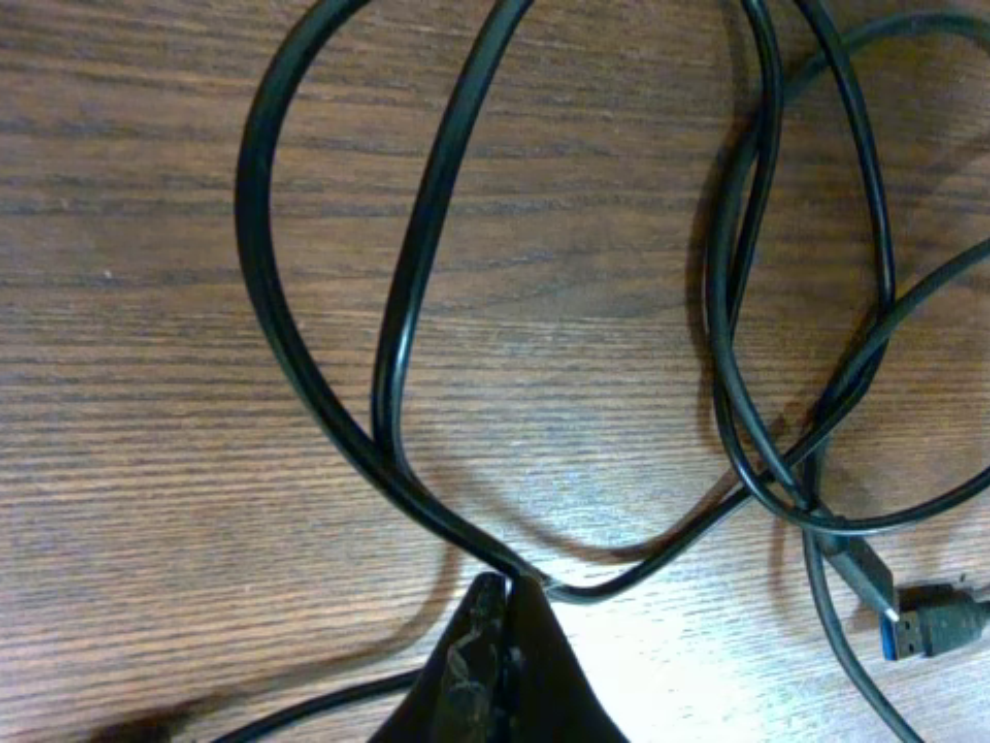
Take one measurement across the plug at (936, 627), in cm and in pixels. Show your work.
Actual size ≈ 1.9 cm
Endpoints: (932, 588), (940, 653)
Apparent size = √((940 − 932)² + (653 − 588)²) = 65 px
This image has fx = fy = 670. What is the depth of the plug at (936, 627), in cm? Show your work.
Depth = focal length × actual size / apparent size = 670 × 1.9 / 65 = 19.6 cm
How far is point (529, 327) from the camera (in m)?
0.127
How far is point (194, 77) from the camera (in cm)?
9.6
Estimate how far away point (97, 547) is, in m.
0.106
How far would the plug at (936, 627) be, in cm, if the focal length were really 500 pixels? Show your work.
Depth = focal length × actual size / apparent size = 500 × 1.9 / 65 = 14.6 cm
